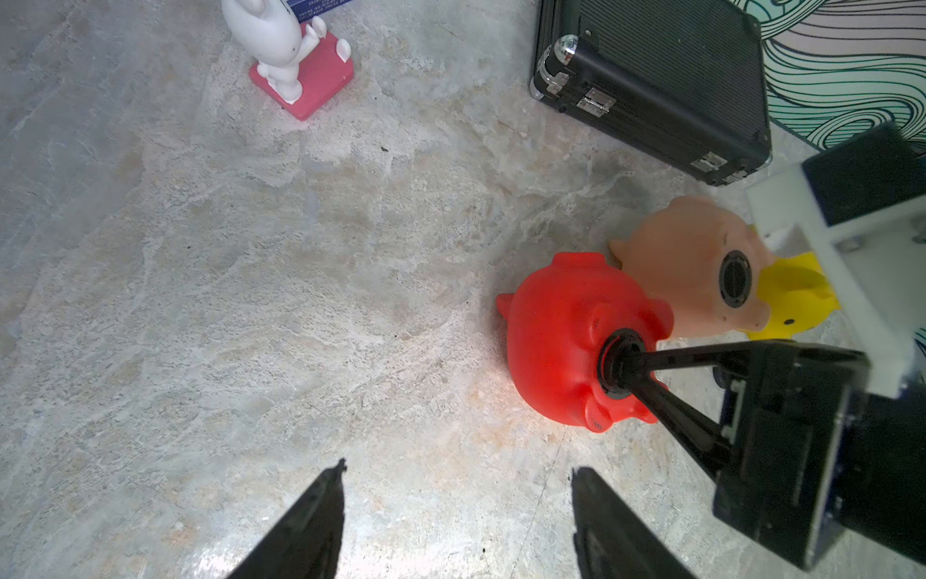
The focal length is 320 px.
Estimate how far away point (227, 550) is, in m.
0.208
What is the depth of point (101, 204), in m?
0.219
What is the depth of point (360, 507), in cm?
23.5
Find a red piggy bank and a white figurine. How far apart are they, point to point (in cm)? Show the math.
Red piggy bank: at (577, 300), depth ≈ 21.2 cm
White figurine: at (265, 27), depth ≈ 19.1 cm
Gap across the image ≈ 24.4 cm
Depth gap = 21.2 - 19.1 = 2.1 cm
Distance = sqrt(gap across the image^2 + depth gap^2) = sqrt(24.4^2 + 2.1^2) = 24.5 cm
